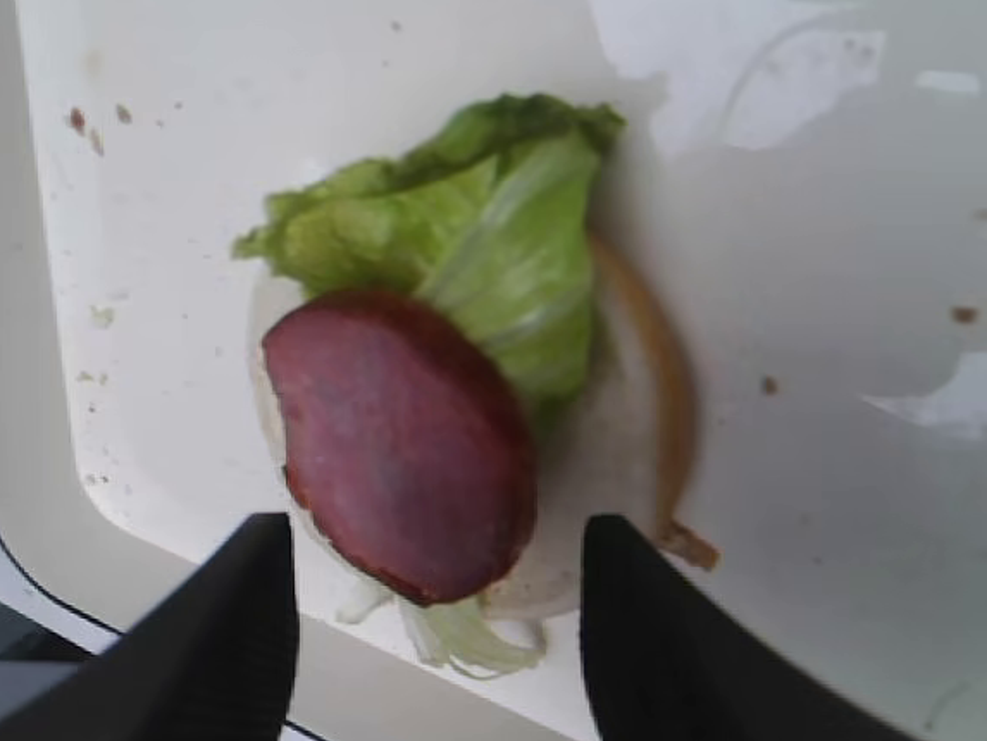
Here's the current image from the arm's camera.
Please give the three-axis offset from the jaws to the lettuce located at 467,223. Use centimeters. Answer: 0 right, 5 up and 2 forward
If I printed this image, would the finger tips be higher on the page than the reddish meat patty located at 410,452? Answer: no
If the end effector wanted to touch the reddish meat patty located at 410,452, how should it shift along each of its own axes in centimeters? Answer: 0 left, 1 up and 2 forward
